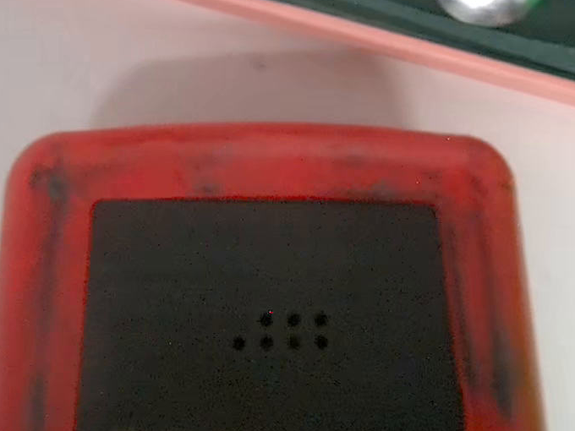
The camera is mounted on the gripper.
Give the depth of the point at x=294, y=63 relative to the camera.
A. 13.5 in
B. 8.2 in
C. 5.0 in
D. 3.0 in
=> C.
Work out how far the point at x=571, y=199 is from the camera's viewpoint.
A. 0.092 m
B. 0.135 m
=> B.
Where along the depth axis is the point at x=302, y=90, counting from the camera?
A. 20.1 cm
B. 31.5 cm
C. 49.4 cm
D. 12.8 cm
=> D.
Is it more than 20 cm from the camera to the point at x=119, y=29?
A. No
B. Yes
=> A.
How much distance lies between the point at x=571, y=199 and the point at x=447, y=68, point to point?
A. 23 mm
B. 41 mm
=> B.
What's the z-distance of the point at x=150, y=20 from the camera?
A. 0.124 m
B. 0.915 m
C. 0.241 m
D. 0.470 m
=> A.
